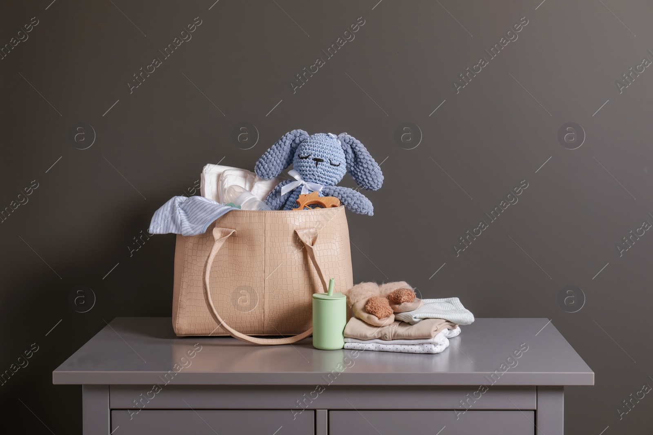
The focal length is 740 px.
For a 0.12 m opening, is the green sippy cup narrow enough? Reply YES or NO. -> YES
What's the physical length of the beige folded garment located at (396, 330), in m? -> 0.2 m
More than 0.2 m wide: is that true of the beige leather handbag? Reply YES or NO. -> YES
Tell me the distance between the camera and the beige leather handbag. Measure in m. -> 1.4 m
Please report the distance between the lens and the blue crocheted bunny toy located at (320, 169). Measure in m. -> 1.5 m
